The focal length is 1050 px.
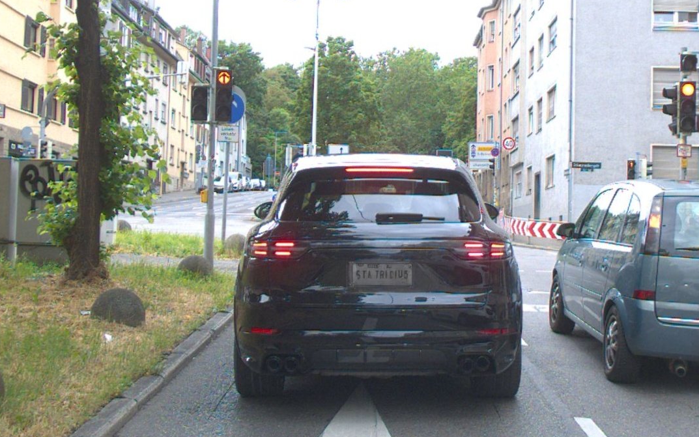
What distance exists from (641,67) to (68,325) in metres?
31.7

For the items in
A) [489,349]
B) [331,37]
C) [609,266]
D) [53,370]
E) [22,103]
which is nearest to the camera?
[489,349]

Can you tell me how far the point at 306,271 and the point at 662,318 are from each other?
286cm

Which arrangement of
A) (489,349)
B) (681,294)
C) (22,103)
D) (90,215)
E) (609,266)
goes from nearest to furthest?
1. (489,349)
2. (681,294)
3. (609,266)
4. (90,215)
5. (22,103)

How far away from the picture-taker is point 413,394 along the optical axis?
23.2 ft

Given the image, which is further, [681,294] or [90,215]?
[90,215]

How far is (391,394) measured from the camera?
275 inches

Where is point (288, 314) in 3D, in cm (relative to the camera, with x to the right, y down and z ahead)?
(-37, 57, 657)

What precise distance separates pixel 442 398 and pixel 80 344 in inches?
115

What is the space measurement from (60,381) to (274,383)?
1.40 m

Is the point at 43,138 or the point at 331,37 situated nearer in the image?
the point at 43,138

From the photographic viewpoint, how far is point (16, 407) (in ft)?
20.3

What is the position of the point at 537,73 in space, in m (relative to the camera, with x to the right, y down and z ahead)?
(8.58, -6.30, 47.32)

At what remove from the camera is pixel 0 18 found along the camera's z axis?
49407 mm

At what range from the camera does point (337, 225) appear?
677cm

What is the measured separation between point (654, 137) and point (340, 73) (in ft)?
94.6

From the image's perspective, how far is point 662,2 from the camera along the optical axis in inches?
1479

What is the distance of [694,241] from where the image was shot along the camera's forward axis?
27.2ft

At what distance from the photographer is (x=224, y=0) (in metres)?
17.5

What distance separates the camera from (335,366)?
6682 mm

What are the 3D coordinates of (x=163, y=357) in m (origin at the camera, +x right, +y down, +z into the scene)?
(-1.46, 1.04, 8.40)

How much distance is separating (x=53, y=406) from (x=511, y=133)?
50285 mm
